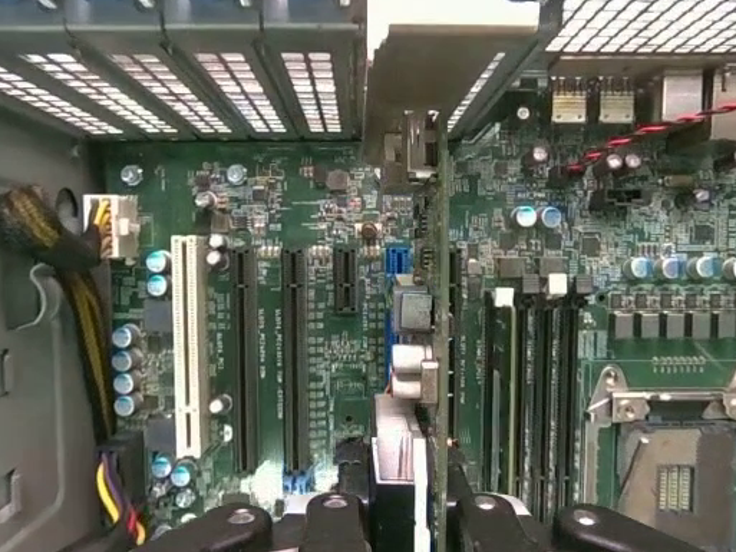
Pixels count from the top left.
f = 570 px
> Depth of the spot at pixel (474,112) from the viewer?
188 millimetres.
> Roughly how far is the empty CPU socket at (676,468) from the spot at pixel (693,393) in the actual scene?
33 millimetres.
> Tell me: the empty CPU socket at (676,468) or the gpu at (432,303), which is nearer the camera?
The gpu.
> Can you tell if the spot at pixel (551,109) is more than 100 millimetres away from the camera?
Yes.
